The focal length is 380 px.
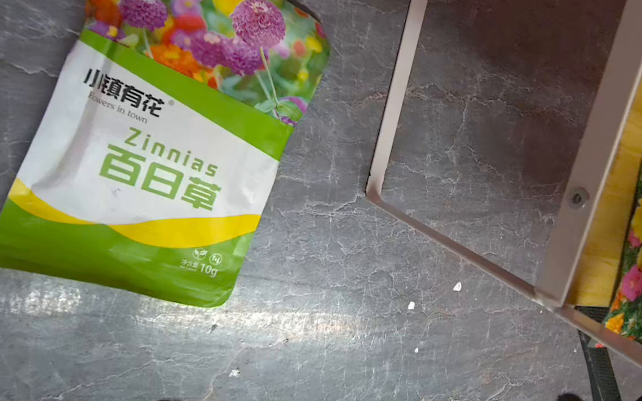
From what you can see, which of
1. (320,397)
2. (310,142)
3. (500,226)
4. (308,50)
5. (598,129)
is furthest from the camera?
(500,226)

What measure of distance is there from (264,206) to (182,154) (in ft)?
0.180

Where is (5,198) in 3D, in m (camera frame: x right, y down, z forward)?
(-0.152, -0.001, 0.206)

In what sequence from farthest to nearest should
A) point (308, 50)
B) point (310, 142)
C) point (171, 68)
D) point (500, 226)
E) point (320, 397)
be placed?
point (500, 226)
point (320, 397)
point (310, 142)
point (308, 50)
point (171, 68)

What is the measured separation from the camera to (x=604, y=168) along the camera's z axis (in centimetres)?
11.6

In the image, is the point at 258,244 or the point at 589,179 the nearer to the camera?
the point at 589,179

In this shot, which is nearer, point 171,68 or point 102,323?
point 171,68

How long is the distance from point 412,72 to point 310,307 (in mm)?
172

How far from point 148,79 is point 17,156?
0.232ft

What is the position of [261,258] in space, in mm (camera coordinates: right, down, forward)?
(-37, 36, 257)

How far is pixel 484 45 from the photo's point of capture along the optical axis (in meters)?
0.274

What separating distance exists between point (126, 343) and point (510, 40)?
33.0cm

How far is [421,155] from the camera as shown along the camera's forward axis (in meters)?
0.279

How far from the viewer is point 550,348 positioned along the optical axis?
0.393 metres

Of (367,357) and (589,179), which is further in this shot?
(367,357)

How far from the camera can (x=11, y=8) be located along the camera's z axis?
0.621 feet

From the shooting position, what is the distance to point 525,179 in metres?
0.320

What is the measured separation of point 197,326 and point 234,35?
167 millimetres

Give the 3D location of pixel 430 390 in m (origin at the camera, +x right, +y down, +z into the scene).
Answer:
(0.103, 0.165, 0.343)

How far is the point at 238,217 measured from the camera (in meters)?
0.238

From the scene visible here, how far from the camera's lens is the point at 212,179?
225 millimetres

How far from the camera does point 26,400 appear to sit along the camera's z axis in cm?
23.3

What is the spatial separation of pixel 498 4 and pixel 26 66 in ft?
0.949
